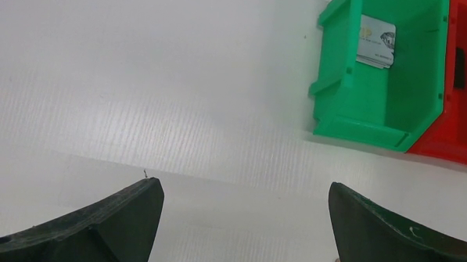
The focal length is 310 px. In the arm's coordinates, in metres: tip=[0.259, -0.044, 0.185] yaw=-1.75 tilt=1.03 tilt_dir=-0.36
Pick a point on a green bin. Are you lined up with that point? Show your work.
Green bin: pixel (383, 108)
Spot straight below the gripper: (201, 185)
Gap right in the picture ≈ 0.228 m
Gap up in the picture ≈ 0.100 m
Picture right, in the arm's axes = (cos(yaw), sin(yaw)) = (cos(-1.75), sin(-1.75)) = (-0.178, -0.984)
Picture up, in the arm's axes = (-sin(yaw), cos(yaw)) = (0.984, -0.178)
Move = gap right × picture right + gap up × picture up = 0.228 × (-0.178, -0.984) + 0.100 × (0.984, -0.178) = (0.058, -0.242) m
Target = tip + move = (0.259, -0.044) + (0.058, -0.242) = (0.317, -0.286) m
Distance to move = √(0.058² + (-0.242)²) = 0.249 m
Lined up (within 0.02 m)? 0.249 ≥ 0.02, so no
